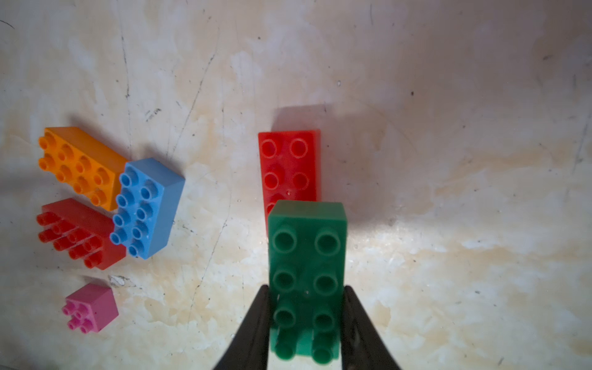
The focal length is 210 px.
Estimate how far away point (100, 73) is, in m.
0.152
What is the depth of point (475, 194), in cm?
11.4
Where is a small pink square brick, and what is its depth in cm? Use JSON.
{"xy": [91, 308], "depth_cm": 19.1}
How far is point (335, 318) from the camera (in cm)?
8.7
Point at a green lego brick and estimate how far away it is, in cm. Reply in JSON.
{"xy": [308, 272], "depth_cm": 8.4}
